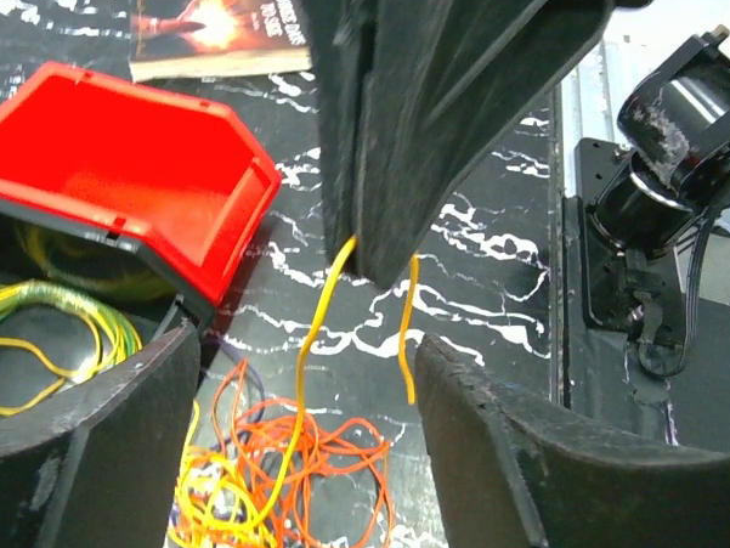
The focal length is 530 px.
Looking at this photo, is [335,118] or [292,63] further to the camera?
[292,63]

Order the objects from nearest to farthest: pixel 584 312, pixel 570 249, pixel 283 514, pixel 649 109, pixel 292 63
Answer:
pixel 283 514
pixel 649 109
pixel 584 312
pixel 570 249
pixel 292 63

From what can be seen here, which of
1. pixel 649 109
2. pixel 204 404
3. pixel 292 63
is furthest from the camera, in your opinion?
pixel 292 63

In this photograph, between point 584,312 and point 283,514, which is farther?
point 584,312

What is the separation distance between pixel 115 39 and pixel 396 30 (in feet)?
1.71

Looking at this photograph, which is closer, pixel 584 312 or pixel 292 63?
pixel 584 312

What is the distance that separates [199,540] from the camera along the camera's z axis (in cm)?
26.8

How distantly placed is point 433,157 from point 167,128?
12.02 inches

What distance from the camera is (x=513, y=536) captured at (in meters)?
0.07

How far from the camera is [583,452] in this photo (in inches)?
2.75

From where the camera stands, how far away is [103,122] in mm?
370

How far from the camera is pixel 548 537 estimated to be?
65 millimetres

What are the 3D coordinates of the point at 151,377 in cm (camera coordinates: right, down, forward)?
(-4.4, 2.1, 10.3)

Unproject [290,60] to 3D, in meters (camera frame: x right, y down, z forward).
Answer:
(-0.071, -0.204, 0.497)

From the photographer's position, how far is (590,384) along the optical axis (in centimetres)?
36.2

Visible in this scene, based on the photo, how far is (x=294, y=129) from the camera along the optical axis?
46.1cm

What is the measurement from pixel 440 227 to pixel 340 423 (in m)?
0.18

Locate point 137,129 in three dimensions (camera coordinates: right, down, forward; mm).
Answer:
(-166, -105, 368)

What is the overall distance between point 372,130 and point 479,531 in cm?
7.3

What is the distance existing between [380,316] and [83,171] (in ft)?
0.85

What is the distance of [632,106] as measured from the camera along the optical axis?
0.36 m

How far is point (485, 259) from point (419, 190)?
0.30 m

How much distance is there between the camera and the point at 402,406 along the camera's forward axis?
1.086 ft
